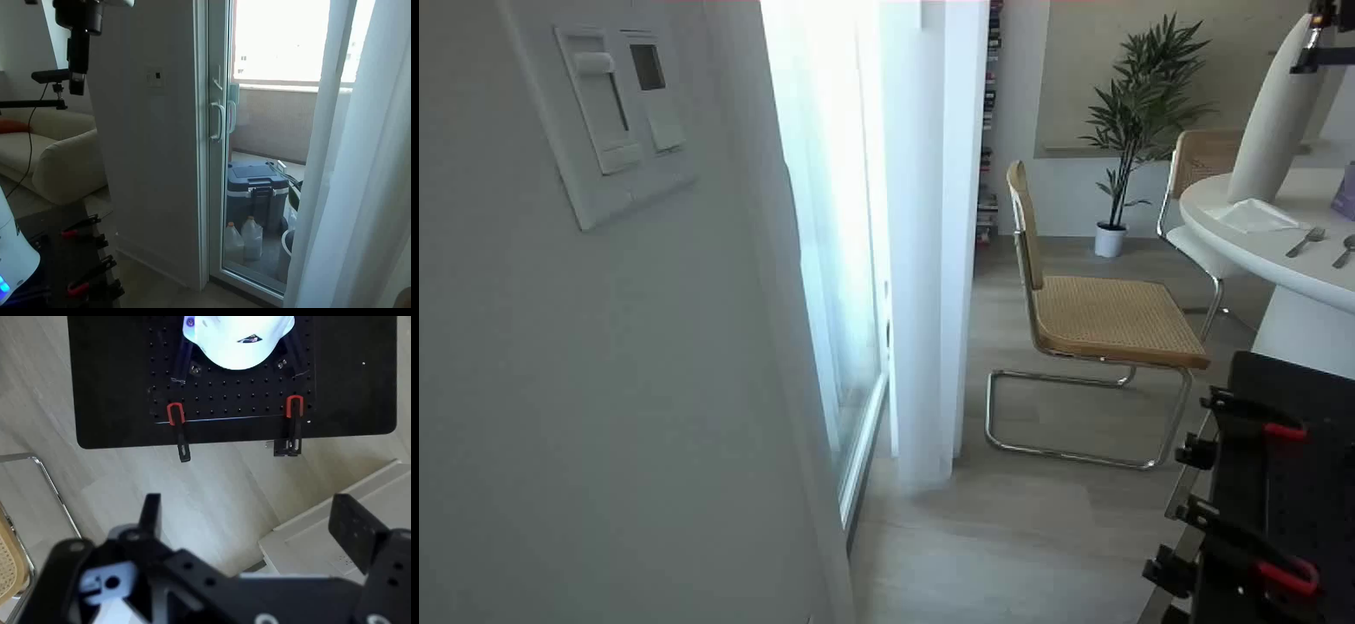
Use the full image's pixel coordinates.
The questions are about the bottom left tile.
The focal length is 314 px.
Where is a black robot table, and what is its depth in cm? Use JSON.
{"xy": [110, 401], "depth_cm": 59.8}
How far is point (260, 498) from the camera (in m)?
1.373
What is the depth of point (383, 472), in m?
1.329
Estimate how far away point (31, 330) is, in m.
1.311
